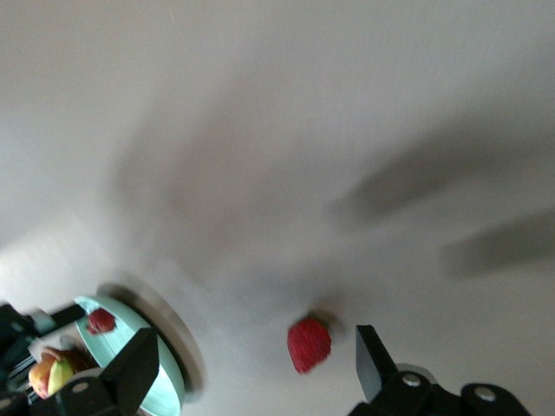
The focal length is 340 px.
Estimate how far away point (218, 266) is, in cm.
27.7
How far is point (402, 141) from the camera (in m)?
0.158
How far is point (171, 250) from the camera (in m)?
0.306
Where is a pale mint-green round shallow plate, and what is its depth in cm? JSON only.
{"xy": [162, 400], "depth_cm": 44.4}
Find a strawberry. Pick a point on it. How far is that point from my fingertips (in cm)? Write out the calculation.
Where the fingertips would meet: pixel (257, 331), depth ~ 16.4 cm
Strawberry: pixel (309, 340), depth ~ 23.7 cm
Ahead = object depth - fingertip depth = 23.7 - 16.4 = 7.3 cm
Right of the fingertips ~ 3.2 cm
Down from the fingertips ~ 3.3 cm
Straight-line distance = sqrt(ahead**2 + right**2 + down**2) = sqrt(7.3**2 + 3.2**2 + 3.3**2) = 8.6 cm
